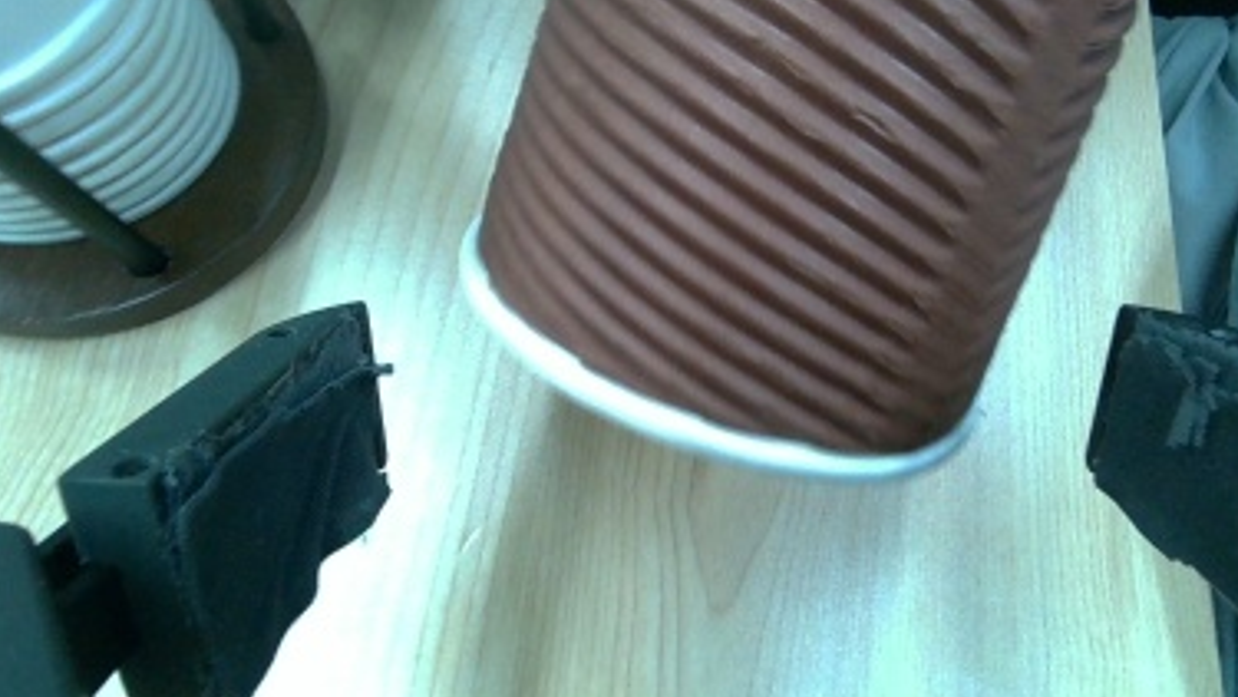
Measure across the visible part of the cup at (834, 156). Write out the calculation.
Actual span ~ 6.9 cm
Edge pixels: (531, 55), (1045, 227)
Span in the image = sqrt((1045 - 531)**2 + (227 - 55)**2) = 542 px
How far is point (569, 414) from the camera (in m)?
0.17
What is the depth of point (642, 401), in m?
0.09
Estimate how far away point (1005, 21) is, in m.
0.07
